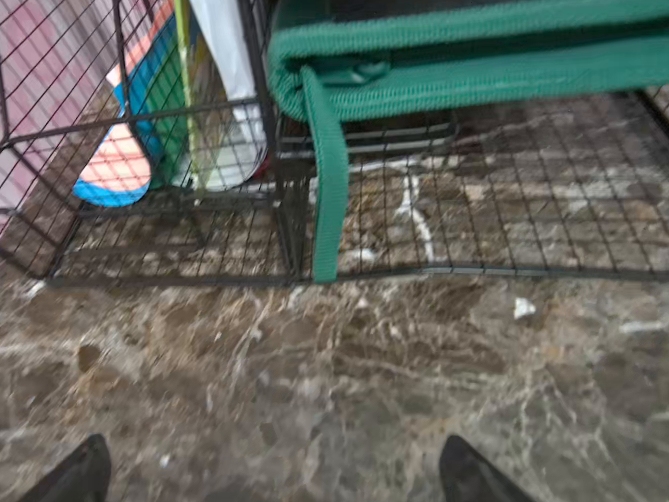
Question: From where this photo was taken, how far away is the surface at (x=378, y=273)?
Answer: Roughly 0.202 metres from the viewpoint.

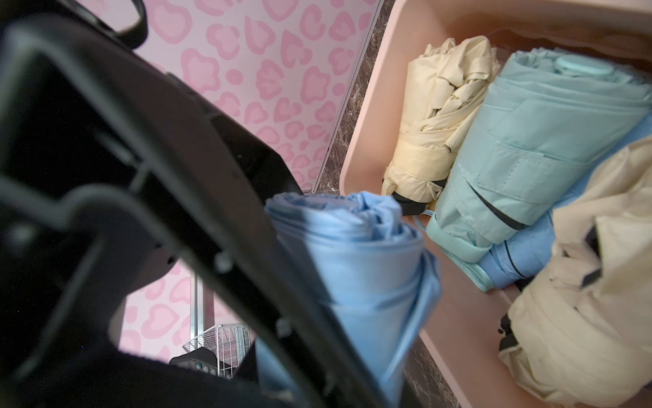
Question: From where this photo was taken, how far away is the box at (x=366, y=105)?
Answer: Roughly 0.240 metres from the viewpoint.

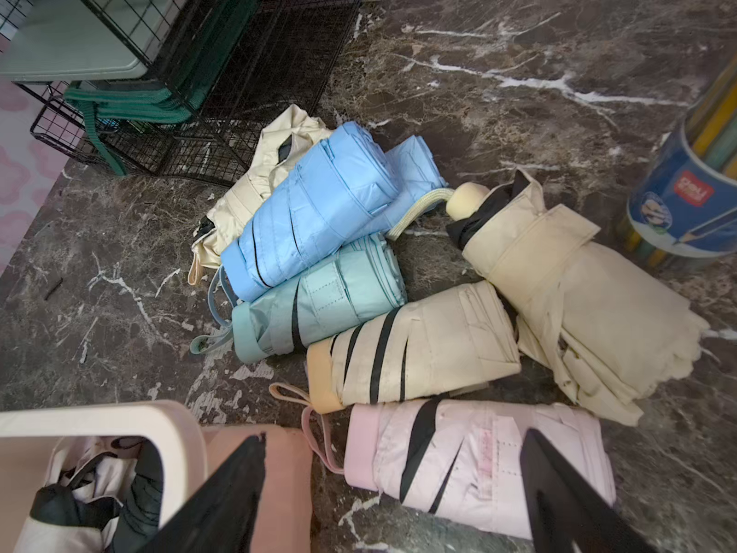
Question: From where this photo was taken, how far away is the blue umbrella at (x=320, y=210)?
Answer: Roughly 0.235 metres from the viewpoint.

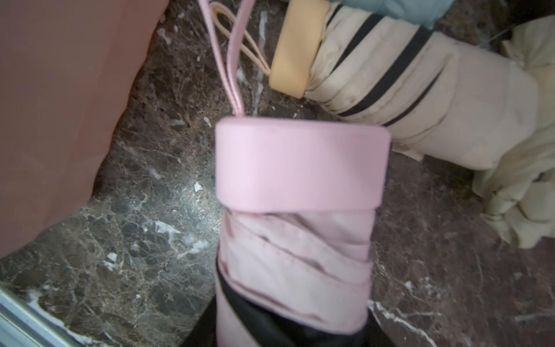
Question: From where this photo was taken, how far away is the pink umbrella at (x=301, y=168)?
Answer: Roughly 0.052 metres from the viewpoint.

